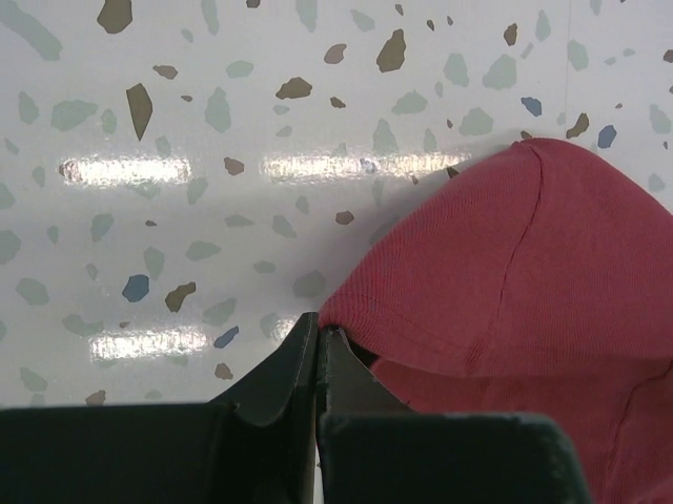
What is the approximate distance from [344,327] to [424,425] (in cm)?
11.7

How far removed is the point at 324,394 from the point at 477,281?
16.8 cm

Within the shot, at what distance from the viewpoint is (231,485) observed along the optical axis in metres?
0.041

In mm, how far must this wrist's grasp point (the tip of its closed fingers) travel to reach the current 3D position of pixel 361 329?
17

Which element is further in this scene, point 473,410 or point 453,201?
point 473,410

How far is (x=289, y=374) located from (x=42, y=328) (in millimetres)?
185

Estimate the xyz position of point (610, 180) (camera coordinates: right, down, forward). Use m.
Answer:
(0.159, -0.045, 0.241)

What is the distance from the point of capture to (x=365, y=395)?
7.8cm

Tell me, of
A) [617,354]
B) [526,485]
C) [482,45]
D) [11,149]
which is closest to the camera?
[526,485]

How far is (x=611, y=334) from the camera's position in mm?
250

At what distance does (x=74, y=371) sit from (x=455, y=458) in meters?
0.240

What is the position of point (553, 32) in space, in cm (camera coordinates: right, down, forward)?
(12.5, -13.3, 24.1)

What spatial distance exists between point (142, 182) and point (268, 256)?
74 millimetres

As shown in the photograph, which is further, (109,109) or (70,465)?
(109,109)

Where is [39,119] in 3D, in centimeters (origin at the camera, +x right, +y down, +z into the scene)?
(-14.6, -6.6, 19.5)

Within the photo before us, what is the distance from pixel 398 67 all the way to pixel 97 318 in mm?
210

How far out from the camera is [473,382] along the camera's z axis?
0.252 m

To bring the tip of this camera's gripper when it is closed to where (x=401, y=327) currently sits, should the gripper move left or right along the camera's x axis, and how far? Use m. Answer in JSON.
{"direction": "right", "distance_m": 0.033}

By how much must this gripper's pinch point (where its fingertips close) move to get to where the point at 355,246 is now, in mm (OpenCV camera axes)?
(15, -30, 86)

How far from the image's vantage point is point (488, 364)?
24.1 centimetres

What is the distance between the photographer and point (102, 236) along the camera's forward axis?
20.7cm

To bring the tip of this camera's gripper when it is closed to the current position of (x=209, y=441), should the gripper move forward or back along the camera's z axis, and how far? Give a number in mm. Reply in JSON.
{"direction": "back", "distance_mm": 115}

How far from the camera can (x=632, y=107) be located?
0.259 m

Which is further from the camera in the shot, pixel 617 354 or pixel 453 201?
pixel 617 354

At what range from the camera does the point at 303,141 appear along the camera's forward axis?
0.221m

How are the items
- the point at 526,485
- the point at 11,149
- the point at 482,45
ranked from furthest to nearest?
the point at 482,45
the point at 11,149
the point at 526,485

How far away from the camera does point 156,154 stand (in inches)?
8.16
